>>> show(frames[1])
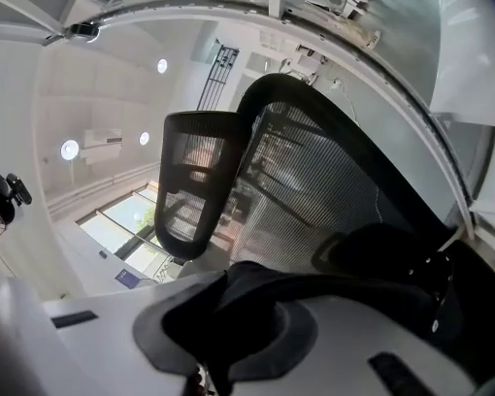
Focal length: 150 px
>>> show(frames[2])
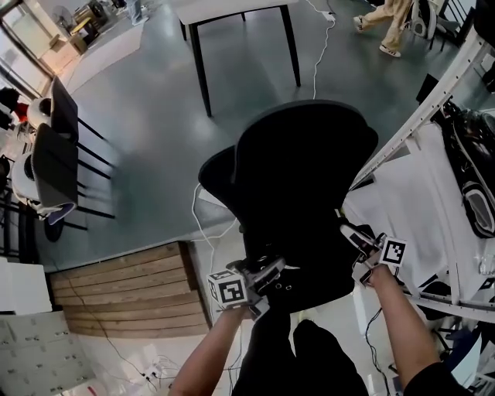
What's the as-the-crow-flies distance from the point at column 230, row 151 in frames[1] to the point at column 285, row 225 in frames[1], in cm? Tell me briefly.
Best guess: 17 cm.
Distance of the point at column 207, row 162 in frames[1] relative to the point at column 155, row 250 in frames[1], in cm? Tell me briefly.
They're about 412 cm apart.
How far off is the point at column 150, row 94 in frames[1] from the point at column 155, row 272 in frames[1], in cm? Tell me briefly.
Looks like 578 cm.
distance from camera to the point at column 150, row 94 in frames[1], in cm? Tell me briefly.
396 cm.
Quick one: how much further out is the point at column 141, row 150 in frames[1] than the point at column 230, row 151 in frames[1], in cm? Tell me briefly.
452 cm behind.
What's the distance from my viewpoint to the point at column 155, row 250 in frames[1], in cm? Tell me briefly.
329 cm or so.
